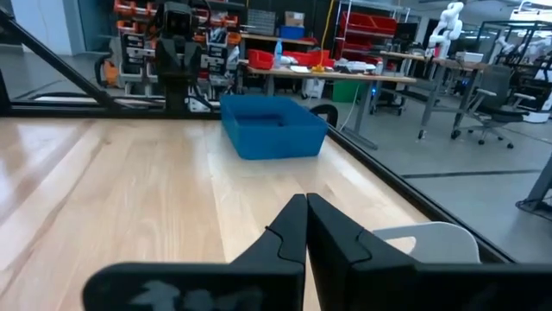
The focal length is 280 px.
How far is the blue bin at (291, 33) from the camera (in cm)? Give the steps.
Actual size ≈ 36.2 cm
Edges: (279, 32), (304, 32)
Size in pixels = 304 - 279 = 25 px
Depth = focal length · actual size / size in pixels = 280 · 36.2 / 25 = 405.4 cm
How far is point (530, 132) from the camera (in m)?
3.843
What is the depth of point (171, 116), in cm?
68.0
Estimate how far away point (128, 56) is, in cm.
205.1
